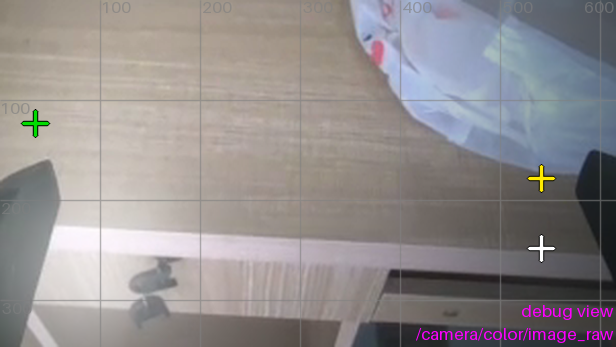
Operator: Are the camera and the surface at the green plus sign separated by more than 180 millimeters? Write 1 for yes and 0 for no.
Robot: 1
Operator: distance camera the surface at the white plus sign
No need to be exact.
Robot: ~391 millimeters
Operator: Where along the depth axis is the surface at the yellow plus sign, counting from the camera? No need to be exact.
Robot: ~423 millimeters
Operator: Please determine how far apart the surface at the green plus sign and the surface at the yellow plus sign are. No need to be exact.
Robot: ~314 millimeters
